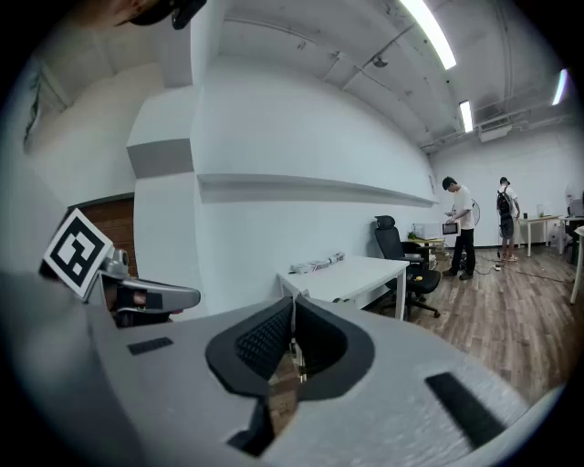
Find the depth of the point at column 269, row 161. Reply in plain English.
The point at column 269, row 161 sits 37.1 inches from the camera.
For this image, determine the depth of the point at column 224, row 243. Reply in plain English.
The point at column 224, row 243 appears at a camera distance of 36.5 inches.
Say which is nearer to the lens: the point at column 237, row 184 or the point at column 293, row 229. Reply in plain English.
Of the point at column 237, row 184 and the point at column 293, row 229, nearest the camera position is the point at column 237, row 184.
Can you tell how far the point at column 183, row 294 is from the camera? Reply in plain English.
The distance between the lens and the point at column 183, row 294 is 5.4 inches.
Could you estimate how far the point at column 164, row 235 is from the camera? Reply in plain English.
The range from the camera to the point at column 164, row 235 is 24.3 inches.
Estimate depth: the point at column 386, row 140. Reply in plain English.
In this image, the depth of the point at column 386, row 140 is roughly 71.1 inches.
